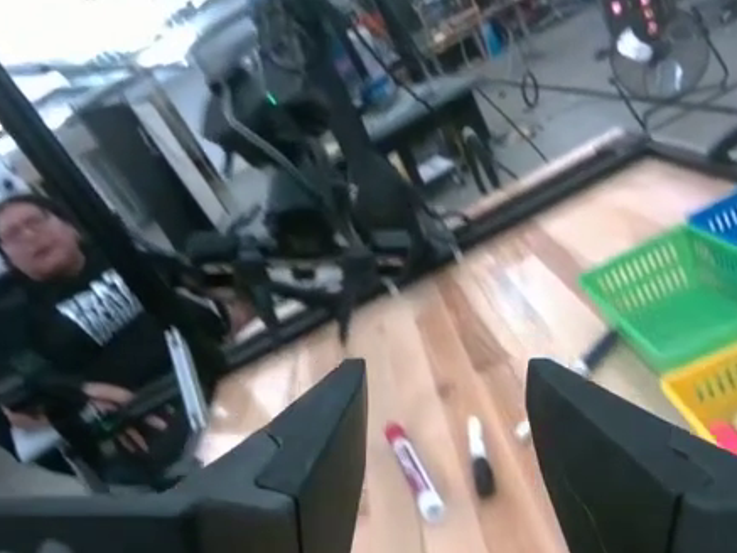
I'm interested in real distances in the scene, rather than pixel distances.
point (162,442)–point (161,270) distance - 292 mm.
which nearer point (161,270) vs point (661,285) - Point (661,285).
closer: point (162,442) or point (392,536) - Point (392,536).
3D dist point (661,285) to point (557,63) - 4410 mm.
point (616,248) depth from viewpoint - 608 mm.
